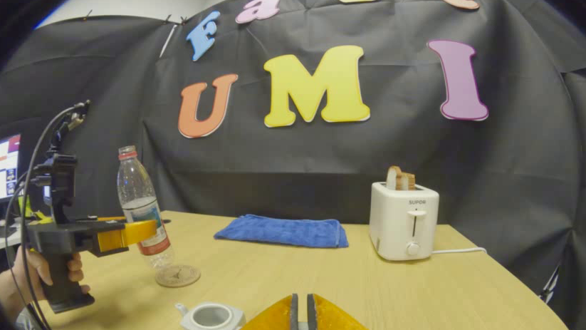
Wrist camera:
> Give me the range from the camera to the wooden table @ (417, 305). (in centimeters) Number only.
23.7
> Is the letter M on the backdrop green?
No, it's yellow.
> How much depth separates the bottle @ (141, 209) from the round coaster @ (177, 276), in centimeters? Number only.
8.1
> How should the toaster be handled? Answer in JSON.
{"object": "toaster", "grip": "hold the sides of the body", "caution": "check that it is cool and avoid pulling the cord"}
> The white toaster @ (404, 220) or the point @ (211, 320), farther from camera?
white toaster
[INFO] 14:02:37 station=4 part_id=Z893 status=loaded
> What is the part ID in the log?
Z893
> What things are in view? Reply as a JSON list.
["toaster", "bread", "towel", "bottle", "coaster", "white round object with an opening", "hand-held gripper", "hand", "letters", "black backdrop", "table"]
